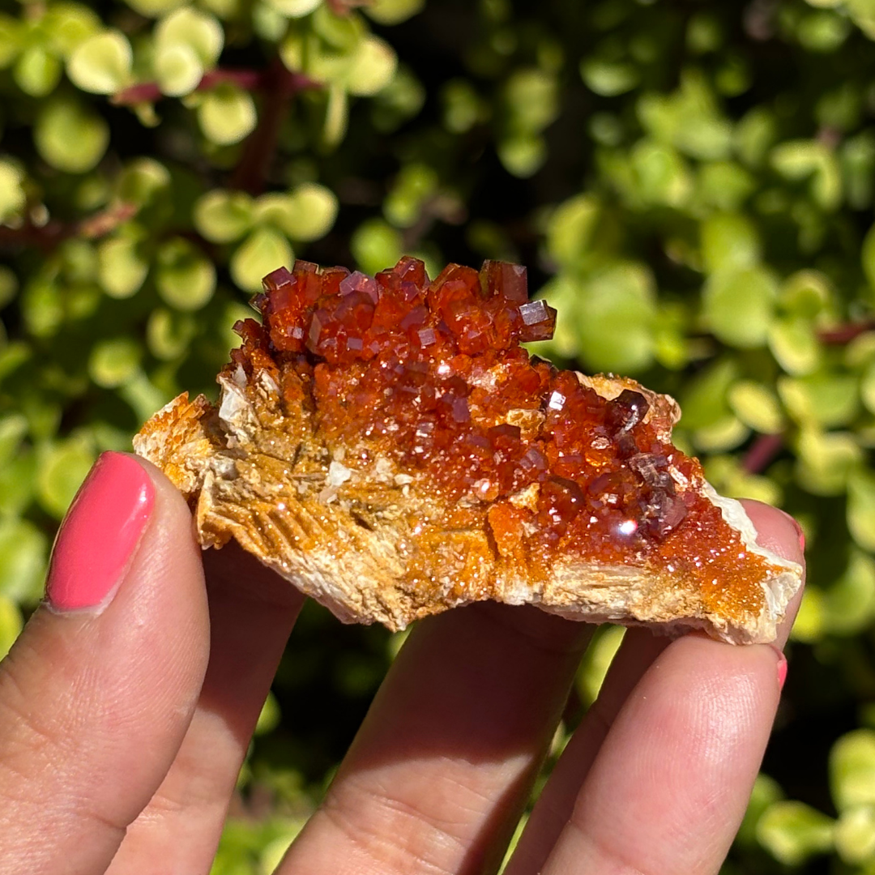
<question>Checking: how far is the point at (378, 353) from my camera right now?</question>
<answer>13.1cm</answer>
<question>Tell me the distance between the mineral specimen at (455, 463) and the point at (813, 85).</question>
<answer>8.4cm</answer>
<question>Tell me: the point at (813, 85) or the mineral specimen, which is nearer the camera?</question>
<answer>the mineral specimen</answer>
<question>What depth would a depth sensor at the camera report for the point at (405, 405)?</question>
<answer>13.0cm</answer>
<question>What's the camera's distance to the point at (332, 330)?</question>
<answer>12.9cm</answer>
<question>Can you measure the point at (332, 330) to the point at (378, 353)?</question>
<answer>0.5cm</answer>
